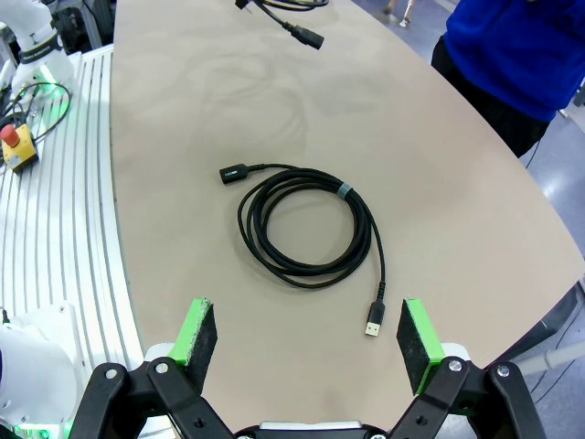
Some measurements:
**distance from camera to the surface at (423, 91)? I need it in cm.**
53.0

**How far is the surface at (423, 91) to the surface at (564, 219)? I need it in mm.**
1767

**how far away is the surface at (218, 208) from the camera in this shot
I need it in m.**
0.375

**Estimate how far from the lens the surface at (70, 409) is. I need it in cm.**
34.1

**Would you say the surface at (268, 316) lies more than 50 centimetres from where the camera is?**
No

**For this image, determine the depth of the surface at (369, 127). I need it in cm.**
46.3

